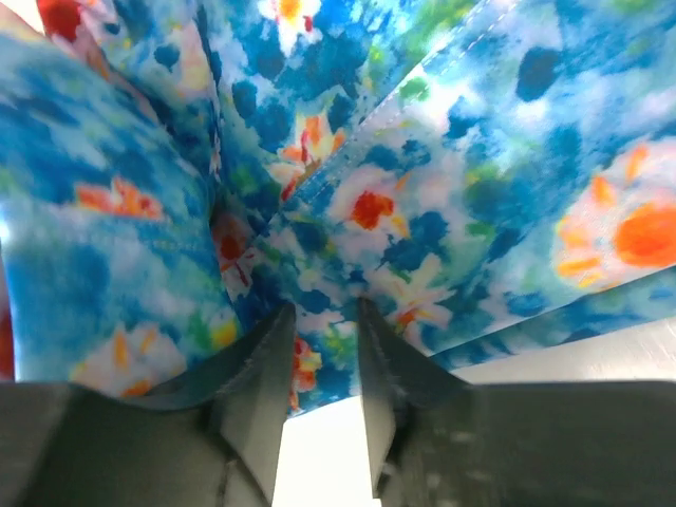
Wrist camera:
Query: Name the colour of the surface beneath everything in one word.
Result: White
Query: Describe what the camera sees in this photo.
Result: A blue fabric item with a watercolour-like floral pattern in orange, red, white and green fills most of the view, folded and with visible stitching. It lies on a pale surface. Two dark gripper fingers reach in from the bottom edge.
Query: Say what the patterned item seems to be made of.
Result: It seems to be made of a thin, smooth woven fabric with a slight sheen.
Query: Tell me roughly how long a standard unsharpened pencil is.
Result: A standard unsharpened pencil is about 19 centimetres long, or roughly 7.5 inches.
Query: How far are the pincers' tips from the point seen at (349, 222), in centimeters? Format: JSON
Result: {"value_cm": 3.3}
